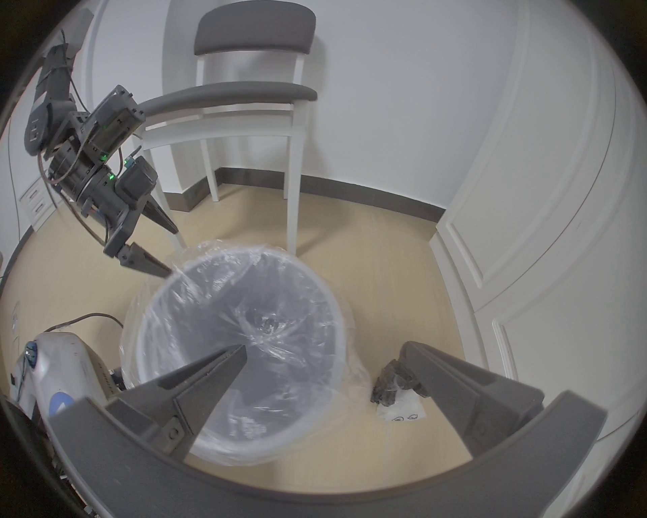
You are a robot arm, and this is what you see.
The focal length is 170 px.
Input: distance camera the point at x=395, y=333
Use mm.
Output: 425 mm
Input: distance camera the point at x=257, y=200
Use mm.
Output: 746 mm
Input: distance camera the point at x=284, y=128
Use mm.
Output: 271 mm
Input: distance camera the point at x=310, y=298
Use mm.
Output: 208 mm
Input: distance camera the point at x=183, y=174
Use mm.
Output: 538 mm
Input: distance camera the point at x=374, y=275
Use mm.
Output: 549 mm
